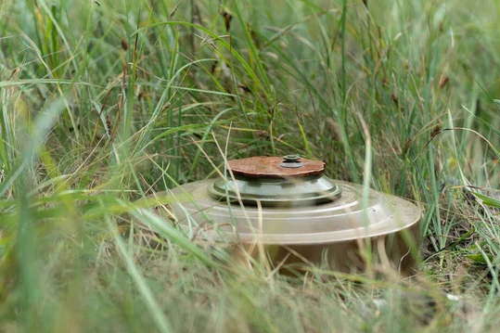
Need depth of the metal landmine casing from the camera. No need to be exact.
1.2 m

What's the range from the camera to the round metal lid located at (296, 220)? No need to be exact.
1.2 m

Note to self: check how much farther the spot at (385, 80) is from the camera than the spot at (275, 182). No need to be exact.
0.3 m

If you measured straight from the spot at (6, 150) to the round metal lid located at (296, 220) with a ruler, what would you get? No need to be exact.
0.4 m

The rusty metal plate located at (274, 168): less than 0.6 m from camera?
no

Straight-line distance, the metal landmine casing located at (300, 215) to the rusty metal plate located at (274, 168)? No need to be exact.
0.1 m

